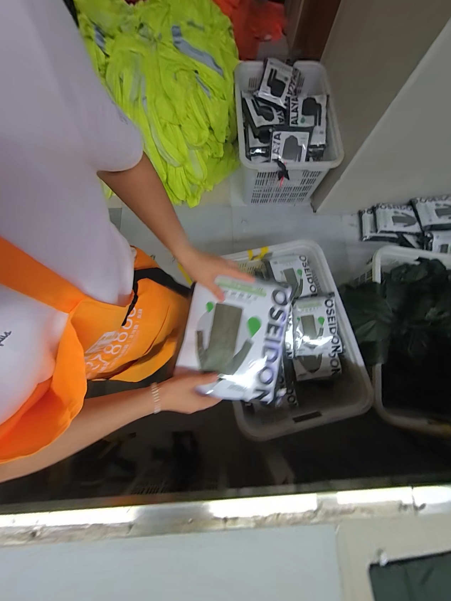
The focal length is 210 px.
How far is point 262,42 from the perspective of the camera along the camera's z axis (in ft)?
6.09

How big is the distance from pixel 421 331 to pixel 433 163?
978 mm

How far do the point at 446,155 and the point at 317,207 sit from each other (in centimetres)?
66.6

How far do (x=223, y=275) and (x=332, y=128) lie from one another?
1344 millimetres

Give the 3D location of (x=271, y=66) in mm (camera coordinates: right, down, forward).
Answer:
(281, -1416, 1241)

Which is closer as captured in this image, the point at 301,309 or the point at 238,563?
the point at 238,563

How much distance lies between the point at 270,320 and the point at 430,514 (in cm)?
51.5

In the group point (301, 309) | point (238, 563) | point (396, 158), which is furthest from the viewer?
point (396, 158)

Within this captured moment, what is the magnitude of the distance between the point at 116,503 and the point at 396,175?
1939 millimetres

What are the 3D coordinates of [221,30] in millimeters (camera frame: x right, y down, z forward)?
(-22, -1560, 1187)

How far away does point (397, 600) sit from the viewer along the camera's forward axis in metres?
0.37

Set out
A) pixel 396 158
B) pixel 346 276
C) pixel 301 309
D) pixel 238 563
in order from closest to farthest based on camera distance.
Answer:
pixel 238 563
pixel 301 309
pixel 396 158
pixel 346 276

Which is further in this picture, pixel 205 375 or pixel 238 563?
pixel 238 563

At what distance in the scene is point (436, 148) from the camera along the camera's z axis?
3.659ft

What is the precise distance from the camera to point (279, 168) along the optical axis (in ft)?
3.66

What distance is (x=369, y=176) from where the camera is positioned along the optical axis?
4.237 feet

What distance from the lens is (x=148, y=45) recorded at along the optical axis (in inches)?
42.18

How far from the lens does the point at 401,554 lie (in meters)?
0.39

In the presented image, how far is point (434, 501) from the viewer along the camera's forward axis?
16.99 inches

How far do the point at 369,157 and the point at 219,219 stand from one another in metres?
0.95

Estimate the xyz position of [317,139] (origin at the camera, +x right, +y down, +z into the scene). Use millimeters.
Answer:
(541, -949, 1213)

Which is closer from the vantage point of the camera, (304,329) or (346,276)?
(304,329)

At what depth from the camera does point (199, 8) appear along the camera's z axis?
1.12 m
